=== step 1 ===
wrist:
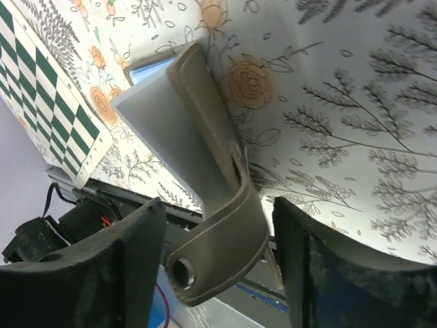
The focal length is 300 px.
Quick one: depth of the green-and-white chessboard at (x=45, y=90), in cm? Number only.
37.7
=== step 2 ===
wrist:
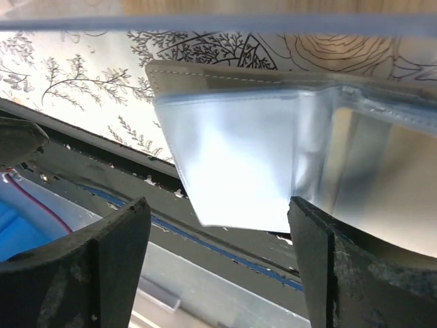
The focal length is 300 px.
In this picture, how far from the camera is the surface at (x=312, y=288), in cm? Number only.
11.4
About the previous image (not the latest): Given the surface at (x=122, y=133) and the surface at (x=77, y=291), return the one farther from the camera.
surface at (x=122, y=133)
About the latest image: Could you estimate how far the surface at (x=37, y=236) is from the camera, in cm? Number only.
65.3
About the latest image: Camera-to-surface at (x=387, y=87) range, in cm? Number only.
9.3
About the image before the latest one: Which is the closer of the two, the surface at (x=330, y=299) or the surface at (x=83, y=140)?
surface at (x=330, y=299)
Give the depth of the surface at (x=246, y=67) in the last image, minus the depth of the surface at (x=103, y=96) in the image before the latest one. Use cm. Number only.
-16.1
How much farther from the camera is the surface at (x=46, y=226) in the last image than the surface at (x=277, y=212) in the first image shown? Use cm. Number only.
44.4
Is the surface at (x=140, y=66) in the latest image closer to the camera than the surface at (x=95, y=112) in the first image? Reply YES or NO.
YES.
